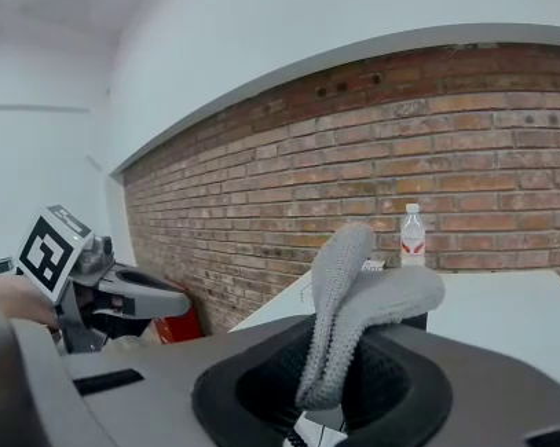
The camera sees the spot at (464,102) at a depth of 38.1 cm.
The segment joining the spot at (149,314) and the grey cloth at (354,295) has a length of 22.6 cm.
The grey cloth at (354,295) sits 9.6 cm from the camera.
